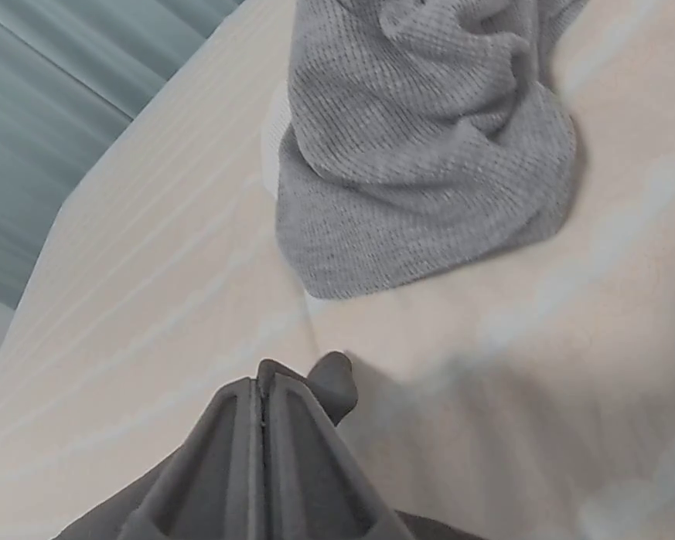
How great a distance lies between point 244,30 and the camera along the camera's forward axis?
62.1 cm

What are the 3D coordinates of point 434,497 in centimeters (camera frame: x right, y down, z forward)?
(3.9, 8.6, 14.8)

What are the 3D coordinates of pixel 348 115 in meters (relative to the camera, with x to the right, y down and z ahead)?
(0.007, -0.069, 0.173)

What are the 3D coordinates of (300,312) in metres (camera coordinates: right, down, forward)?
(-0.021, 0.025, 0.236)

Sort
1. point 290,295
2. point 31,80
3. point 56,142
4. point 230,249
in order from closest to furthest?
point 290,295 < point 230,249 < point 31,80 < point 56,142

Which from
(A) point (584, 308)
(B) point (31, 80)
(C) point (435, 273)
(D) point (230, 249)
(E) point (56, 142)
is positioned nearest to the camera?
(A) point (584, 308)

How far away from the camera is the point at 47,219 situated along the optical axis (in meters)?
1.56

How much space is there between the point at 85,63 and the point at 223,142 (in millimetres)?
1142

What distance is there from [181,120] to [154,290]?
0.38m

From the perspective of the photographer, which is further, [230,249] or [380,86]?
[230,249]

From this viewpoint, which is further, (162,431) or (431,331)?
(162,431)

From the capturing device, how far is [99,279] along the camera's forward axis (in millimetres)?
491

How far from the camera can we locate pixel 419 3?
0.14 metres

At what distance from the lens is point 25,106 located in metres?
1.14

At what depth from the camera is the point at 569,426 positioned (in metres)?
0.13

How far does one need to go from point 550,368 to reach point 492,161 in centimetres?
7.7

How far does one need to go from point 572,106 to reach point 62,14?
1.47m

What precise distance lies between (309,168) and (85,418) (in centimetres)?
32.5

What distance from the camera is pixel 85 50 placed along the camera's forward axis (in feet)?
3.45

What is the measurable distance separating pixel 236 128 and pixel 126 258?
21.5 centimetres

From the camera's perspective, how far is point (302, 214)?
0.710ft

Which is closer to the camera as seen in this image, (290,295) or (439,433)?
(439,433)

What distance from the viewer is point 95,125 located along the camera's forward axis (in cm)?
127.7
